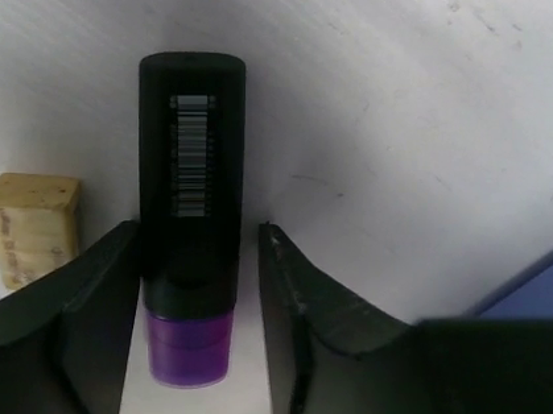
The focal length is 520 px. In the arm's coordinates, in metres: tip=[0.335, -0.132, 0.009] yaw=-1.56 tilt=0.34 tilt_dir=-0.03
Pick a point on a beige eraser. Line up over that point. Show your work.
Beige eraser: pixel (32, 210)
Where the gripper would land: (198, 234)
Error right in the image ≈ -0.043 m
Error up in the image ≈ 0.014 m
Image right, in the arm's axes = (cos(yaw), sin(yaw)) = (cos(-1.56), sin(-1.56)) = (0.011, -1.000)
Image up, in the arm's axes = (-sin(yaw), cos(yaw)) = (1.000, 0.011)
Move = error right × image right + error up × image up = -0.043 × (0.011, -1.000) + 0.014 × (1.000, 0.011) = (0.014, 0.043) m
Target = tip + move = (0.335, -0.132) + (0.014, 0.043) = (0.349, -0.089) m
Distance to move = √(0.014² + 0.043²) = 0.045 m
Lined up already (within 0.02 m)? 0.045 ≥ 0.02, so no
